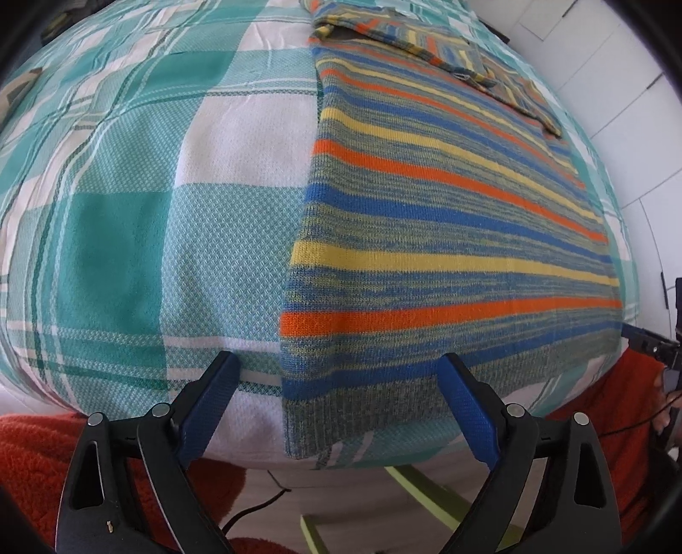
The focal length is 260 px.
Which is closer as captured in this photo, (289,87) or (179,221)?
(179,221)

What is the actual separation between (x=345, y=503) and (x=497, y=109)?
876 millimetres

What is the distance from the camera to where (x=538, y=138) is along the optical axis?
0.215 metres

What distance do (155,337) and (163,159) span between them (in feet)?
0.302

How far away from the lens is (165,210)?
0.103 metres

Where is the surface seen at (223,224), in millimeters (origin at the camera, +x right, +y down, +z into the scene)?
(-50, -26, 108)

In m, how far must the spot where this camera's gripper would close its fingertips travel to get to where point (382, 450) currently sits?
0.072

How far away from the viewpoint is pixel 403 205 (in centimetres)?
12.7

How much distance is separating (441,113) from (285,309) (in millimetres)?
183

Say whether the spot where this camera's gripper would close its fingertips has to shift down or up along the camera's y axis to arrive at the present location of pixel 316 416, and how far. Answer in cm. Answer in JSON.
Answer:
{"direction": "down", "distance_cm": 2.1}

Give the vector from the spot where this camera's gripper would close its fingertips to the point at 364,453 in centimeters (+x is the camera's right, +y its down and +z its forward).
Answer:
(1.7, 6.7, 0.2)

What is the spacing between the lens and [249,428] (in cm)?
10.8

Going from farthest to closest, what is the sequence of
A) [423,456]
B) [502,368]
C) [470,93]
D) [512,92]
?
[512,92] > [470,93] > [423,456] > [502,368]

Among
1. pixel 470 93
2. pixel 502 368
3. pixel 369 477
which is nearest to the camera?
pixel 502 368

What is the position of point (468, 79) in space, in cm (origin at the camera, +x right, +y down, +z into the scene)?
(14.8, -22.8, 20.2)

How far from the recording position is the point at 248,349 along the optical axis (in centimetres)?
10.5

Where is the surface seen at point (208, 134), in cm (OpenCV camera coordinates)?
(-7.1, -8.2, 11.6)

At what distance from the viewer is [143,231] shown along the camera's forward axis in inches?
3.86

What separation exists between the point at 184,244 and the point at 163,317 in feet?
0.111

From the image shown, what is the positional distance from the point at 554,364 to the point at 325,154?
21.2 centimetres

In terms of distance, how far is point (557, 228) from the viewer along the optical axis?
166mm

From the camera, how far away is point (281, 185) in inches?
4.61

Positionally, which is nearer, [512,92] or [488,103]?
[488,103]

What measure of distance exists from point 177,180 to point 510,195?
0.211 m

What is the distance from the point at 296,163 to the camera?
0.398 feet

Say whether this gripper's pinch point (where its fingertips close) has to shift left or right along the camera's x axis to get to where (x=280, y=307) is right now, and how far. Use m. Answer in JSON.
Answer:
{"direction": "left", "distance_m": 0.023}

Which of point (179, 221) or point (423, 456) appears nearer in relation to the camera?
point (179, 221)
